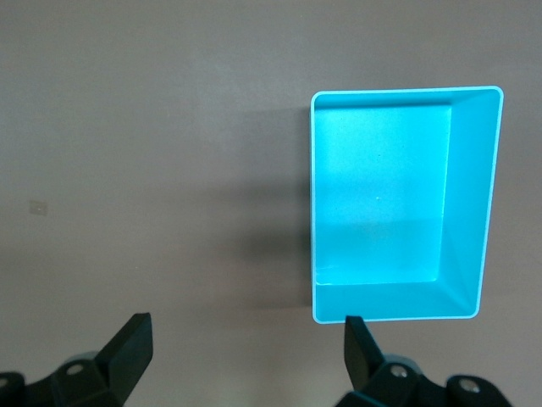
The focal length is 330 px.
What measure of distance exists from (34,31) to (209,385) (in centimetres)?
64.9

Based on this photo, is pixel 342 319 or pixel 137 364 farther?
pixel 342 319

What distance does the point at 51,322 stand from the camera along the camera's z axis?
0.579 metres

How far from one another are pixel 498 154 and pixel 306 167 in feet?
1.011

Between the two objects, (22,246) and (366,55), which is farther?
(22,246)

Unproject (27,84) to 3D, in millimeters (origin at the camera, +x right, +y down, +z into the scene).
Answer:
(-373, -183, 494)

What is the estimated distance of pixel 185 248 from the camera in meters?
0.550

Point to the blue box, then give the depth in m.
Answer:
(470, 211), 0.473 m

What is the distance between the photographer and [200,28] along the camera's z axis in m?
0.479

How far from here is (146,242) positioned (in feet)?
1.797

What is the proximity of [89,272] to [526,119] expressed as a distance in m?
0.757

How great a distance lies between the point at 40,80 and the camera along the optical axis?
0.492 metres

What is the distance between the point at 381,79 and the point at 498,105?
161 mm

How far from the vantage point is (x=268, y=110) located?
50.4 cm

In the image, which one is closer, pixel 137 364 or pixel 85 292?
pixel 137 364

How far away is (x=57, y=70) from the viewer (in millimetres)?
490

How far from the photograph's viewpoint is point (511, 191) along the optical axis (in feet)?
1.751

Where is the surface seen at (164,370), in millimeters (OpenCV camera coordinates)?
(-200, 305, 601)
